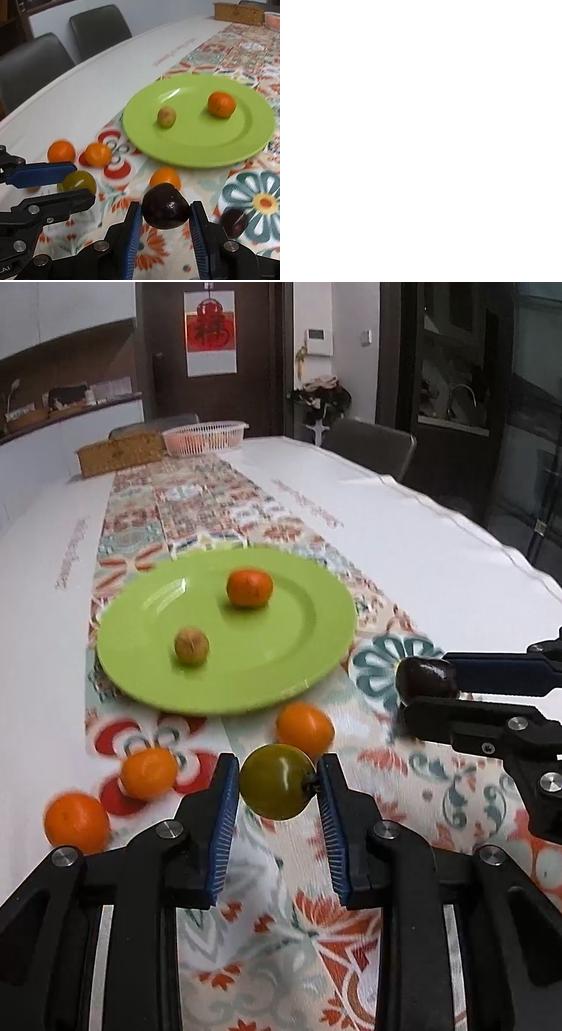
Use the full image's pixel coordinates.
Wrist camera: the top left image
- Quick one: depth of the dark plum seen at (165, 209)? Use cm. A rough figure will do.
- Around 11 cm
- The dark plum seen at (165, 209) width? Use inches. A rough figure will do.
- Around 1 in
